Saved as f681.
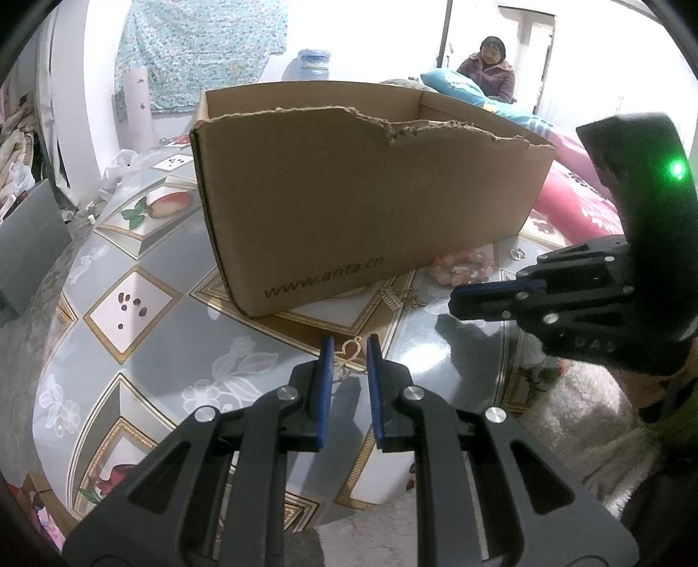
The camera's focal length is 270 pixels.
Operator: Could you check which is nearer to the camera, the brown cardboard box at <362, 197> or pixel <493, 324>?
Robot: The brown cardboard box at <362, 197>.
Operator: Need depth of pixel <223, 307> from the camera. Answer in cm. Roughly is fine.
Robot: 16 cm.
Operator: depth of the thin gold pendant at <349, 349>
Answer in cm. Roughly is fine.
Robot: 15 cm.
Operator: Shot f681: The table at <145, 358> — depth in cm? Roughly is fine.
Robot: 12 cm.
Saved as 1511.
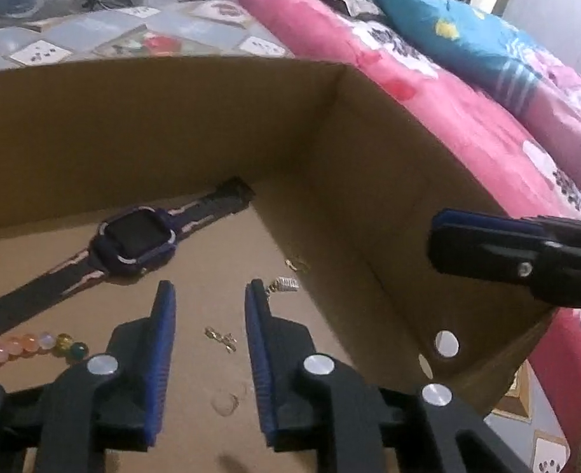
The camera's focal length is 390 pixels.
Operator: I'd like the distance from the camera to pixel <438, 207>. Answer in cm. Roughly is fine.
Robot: 24 cm.
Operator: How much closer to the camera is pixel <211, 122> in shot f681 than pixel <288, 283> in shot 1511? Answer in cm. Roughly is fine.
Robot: 19 cm.
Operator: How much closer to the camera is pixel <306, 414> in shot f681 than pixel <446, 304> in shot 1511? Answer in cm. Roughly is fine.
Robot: 17 cm.
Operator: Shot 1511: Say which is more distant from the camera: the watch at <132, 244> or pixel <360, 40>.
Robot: Pixel <360, 40>.
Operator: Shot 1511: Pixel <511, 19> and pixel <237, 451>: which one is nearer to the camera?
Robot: Pixel <237, 451>.
